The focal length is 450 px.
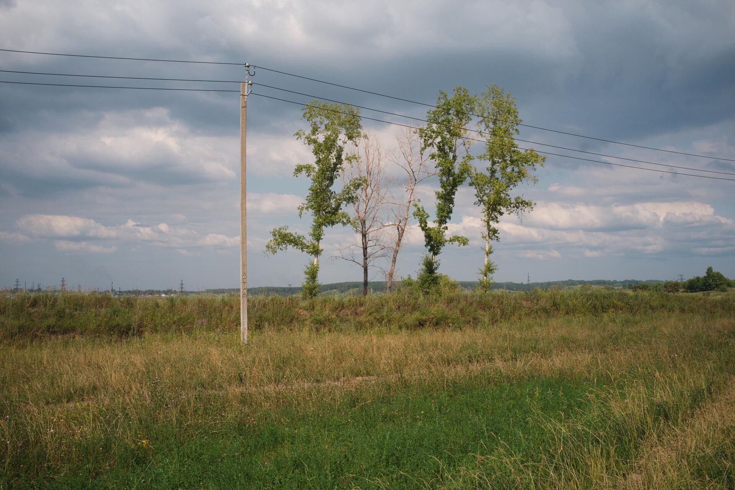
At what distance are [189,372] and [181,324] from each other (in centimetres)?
702

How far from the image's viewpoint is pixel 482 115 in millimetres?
32969

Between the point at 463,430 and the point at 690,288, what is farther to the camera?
the point at 690,288

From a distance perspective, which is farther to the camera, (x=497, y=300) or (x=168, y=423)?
(x=497, y=300)

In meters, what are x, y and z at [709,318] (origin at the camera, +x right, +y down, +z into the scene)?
(15.95, 3.42, 20.78)

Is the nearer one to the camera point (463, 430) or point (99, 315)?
point (463, 430)

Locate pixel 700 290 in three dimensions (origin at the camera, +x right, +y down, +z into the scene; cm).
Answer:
(2971, 408, 3969)

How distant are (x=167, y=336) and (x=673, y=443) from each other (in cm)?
1373

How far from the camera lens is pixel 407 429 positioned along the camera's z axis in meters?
6.45

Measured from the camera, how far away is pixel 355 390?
8602 mm

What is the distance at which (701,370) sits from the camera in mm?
9562

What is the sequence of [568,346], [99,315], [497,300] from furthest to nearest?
[497,300], [99,315], [568,346]

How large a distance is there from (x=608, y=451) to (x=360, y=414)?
142 inches

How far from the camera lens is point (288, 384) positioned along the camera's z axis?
9.12m

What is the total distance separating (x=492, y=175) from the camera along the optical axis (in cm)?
3253

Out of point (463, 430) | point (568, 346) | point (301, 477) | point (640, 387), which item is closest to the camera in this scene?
point (301, 477)

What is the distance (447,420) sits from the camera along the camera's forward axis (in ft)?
22.7

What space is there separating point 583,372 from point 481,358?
252 centimetres

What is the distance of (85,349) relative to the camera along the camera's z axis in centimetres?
1252

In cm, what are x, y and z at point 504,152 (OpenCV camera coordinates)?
(983, -659, 3188)

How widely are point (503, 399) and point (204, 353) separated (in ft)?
25.0

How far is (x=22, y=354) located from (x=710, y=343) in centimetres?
1933

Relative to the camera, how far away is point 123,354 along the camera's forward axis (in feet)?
37.7
